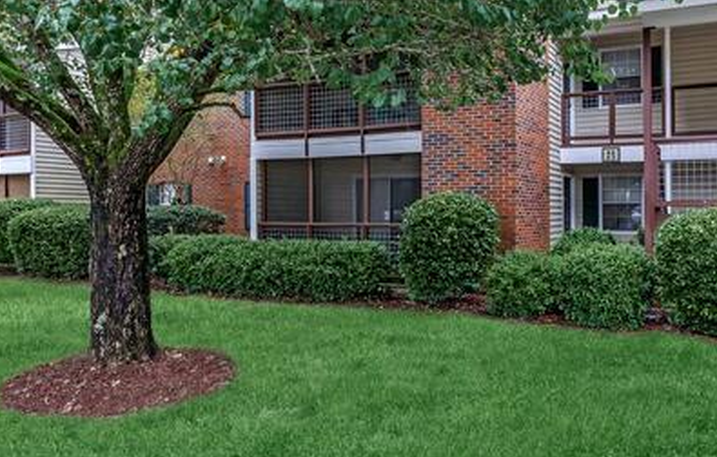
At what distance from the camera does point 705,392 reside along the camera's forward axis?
5622 mm

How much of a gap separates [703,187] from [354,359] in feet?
26.7

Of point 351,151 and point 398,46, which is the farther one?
point 351,151

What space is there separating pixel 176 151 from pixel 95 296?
12.0 meters

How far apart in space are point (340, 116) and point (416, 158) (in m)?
1.71

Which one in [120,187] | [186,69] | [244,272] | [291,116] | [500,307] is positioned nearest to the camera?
[186,69]

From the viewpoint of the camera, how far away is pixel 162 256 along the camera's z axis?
1263 cm

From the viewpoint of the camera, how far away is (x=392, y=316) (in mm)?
9325

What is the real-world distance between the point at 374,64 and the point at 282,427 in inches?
140

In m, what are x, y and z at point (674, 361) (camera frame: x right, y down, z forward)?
(3.06, 1.30, 6.59)

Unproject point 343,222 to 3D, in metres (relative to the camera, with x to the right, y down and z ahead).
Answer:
(-0.25, -0.13, 13.20)

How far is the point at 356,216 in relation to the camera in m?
13.1

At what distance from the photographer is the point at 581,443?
4.69 metres

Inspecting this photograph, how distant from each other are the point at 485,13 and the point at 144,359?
4.74 meters

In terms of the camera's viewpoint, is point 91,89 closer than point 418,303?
Yes

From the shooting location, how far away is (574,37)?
5.33 metres

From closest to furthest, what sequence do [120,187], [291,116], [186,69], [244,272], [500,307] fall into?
[186,69] < [120,187] < [500,307] < [244,272] < [291,116]

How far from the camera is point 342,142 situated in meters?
12.9

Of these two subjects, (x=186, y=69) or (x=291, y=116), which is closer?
(x=186, y=69)

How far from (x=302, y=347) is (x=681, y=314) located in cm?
438

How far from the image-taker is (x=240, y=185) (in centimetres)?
1879

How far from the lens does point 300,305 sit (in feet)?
34.0

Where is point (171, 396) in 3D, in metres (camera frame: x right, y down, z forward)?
(-1.56, 1.41, 6.28)
